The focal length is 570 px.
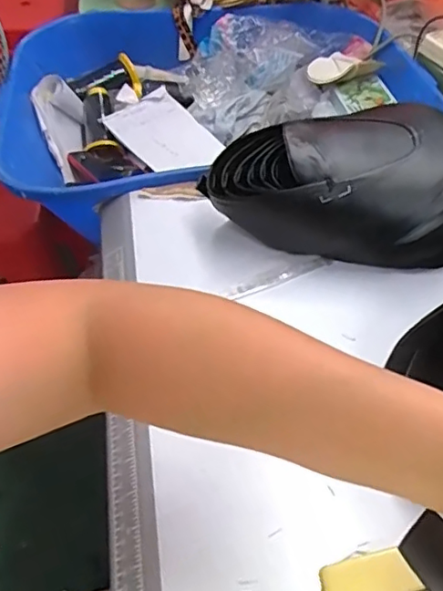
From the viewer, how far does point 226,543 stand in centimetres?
43.8

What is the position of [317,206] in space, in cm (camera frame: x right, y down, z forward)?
(9.1, -8.4, 52.8)

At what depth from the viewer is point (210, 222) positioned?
24.93 inches

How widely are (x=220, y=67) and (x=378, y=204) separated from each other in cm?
53.4

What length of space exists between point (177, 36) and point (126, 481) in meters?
0.777

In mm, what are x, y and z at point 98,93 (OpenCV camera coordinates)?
(-201, -333, 925)

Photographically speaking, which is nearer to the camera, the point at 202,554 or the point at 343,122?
the point at 202,554

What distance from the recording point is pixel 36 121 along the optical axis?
2.710ft

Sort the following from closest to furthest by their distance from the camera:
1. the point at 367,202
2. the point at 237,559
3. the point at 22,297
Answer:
1. the point at 22,297
2. the point at 237,559
3. the point at 367,202

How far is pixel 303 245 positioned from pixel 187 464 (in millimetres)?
224

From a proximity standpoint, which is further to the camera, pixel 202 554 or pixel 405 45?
pixel 405 45

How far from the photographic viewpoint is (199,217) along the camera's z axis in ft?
2.094

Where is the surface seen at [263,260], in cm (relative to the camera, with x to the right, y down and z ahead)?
(4.4, -3.7, 59.1)

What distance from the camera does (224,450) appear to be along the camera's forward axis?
467mm

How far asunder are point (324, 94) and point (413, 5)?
26.6 cm

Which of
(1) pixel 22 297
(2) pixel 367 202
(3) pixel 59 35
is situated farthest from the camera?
(3) pixel 59 35

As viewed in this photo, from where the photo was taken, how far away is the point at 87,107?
3.031ft

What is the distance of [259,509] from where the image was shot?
1.476 ft

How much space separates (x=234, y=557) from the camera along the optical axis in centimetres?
43.2

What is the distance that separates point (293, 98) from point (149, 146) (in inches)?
9.76

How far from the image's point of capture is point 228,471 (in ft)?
1.513

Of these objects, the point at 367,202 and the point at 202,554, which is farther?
the point at 367,202

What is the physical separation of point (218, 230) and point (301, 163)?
0.455 feet
